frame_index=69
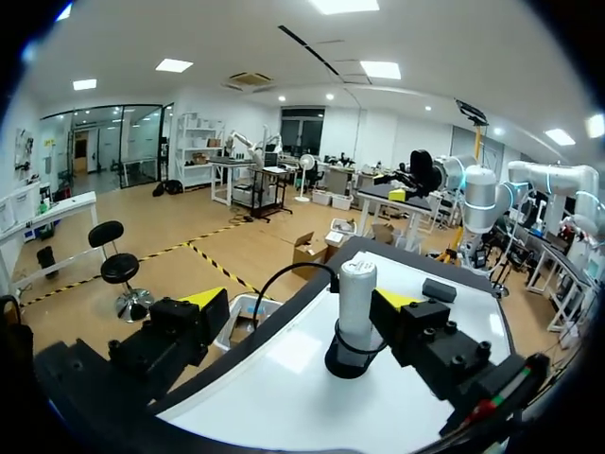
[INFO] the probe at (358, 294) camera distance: 0.22 metres
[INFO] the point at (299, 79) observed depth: 3.41 metres
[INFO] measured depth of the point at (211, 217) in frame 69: 2.83 metres
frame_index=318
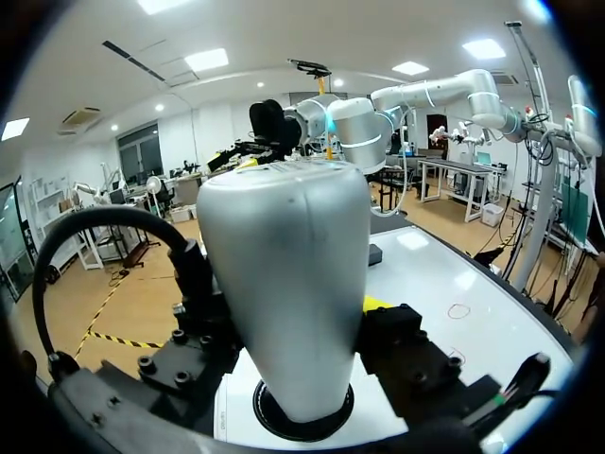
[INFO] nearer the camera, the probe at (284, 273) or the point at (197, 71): the probe at (284, 273)
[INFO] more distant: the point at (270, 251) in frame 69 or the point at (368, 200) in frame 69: the point at (270, 251) in frame 69
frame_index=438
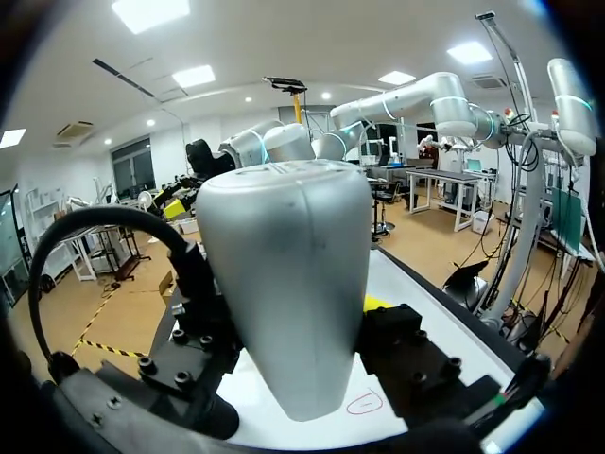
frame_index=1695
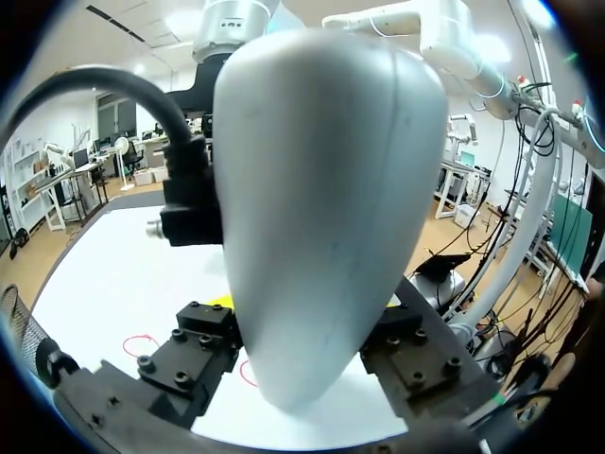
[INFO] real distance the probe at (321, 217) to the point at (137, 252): 0.34 metres
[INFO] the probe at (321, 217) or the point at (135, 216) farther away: the point at (135, 216)
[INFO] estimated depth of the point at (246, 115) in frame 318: 4.34 metres
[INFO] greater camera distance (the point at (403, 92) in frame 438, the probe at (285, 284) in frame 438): the point at (403, 92) in frame 438
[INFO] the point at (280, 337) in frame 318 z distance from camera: 0.06 metres
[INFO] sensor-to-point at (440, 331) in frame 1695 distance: 0.17 metres
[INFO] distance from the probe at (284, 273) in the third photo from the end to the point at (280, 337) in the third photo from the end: 0.03 metres
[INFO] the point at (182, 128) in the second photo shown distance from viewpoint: 4.08 metres
